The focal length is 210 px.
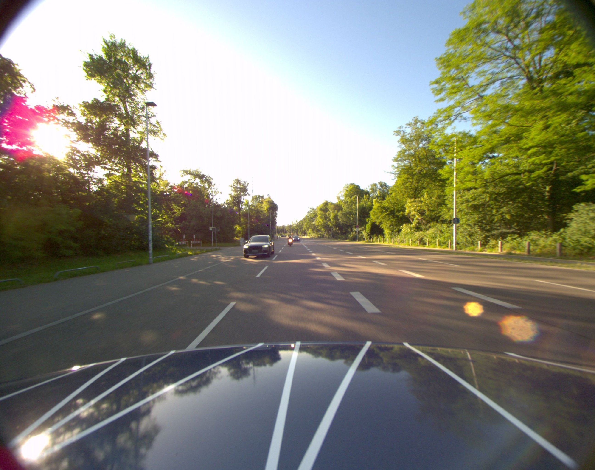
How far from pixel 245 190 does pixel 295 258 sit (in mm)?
70246

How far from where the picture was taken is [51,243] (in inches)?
509

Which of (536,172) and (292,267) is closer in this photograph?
(292,267)

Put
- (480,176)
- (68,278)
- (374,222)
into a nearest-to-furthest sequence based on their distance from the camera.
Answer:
1. (68,278)
2. (480,176)
3. (374,222)

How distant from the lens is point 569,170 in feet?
62.4

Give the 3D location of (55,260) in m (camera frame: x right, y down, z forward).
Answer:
(-14.92, 1.44, 12.81)

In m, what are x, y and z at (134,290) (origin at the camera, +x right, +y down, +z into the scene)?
(-5.43, 1.76, 6.90)

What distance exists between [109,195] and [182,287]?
14037 mm

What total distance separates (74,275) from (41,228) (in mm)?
4119

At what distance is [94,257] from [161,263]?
16.5 feet

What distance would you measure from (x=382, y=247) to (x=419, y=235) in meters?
6.52

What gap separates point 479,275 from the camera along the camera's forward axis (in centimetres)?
775

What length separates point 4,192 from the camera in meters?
9.65

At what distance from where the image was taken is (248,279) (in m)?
8.32

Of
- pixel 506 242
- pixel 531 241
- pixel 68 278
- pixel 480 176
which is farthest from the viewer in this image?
pixel 480 176

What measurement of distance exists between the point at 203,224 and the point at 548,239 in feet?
130

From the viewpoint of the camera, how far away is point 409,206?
3006 cm

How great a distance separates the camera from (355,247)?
2341 centimetres

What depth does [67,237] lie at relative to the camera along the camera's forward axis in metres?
12.1

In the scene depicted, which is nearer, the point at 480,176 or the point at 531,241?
the point at 531,241

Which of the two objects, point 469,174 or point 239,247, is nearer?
point 469,174

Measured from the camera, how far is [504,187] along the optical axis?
54.6ft

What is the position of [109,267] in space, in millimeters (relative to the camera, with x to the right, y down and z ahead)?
(-10284, 1656, 11340)
